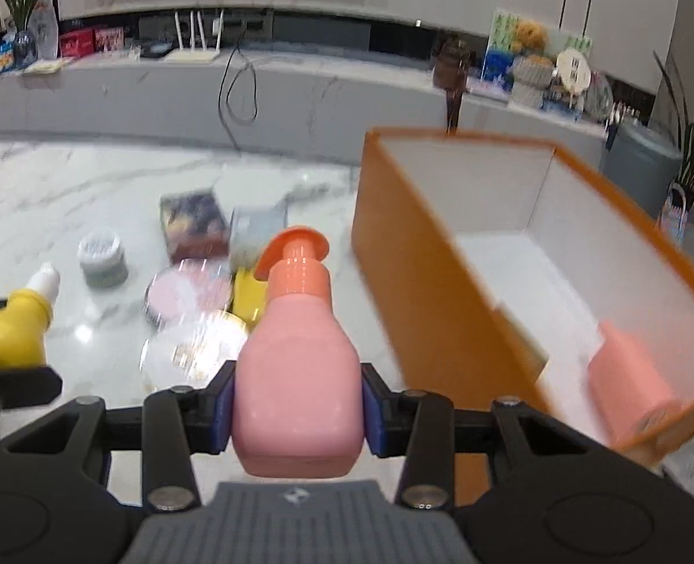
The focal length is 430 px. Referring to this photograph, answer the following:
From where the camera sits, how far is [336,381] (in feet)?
0.404

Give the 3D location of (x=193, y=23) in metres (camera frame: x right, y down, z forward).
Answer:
(-0.550, -0.966, 1.333)

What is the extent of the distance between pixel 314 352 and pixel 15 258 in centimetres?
38.0

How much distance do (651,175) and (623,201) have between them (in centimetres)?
101.6

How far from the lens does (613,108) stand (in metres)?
1.304

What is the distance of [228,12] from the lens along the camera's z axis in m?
1.351

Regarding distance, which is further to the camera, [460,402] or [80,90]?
[80,90]

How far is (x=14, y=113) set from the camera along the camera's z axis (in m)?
1.425

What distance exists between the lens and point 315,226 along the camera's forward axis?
42.8 centimetres

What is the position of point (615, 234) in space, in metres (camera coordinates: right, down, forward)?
(0.247, -0.041, 0.339)

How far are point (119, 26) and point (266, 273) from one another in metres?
1.885

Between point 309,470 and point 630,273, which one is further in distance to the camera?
point 630,273

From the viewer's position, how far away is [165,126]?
142.9 cm

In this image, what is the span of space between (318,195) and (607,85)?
57.81 inches

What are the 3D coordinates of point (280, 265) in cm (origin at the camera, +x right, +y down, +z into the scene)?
(-2.6, -0.6, 16.9)

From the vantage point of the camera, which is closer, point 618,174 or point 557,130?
point 618,174

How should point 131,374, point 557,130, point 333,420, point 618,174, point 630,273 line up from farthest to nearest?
point 557,130 → point 618,174 → point 630,273 → point 131,374 → point 333,420

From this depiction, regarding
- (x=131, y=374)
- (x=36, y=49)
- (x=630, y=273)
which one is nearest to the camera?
(x=131, y=374)

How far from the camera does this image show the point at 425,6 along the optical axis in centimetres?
128.4

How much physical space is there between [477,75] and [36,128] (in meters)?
1.860

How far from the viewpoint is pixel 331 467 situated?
4.54 inches

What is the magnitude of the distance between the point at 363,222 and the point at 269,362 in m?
0.253

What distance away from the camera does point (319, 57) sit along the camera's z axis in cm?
143.7
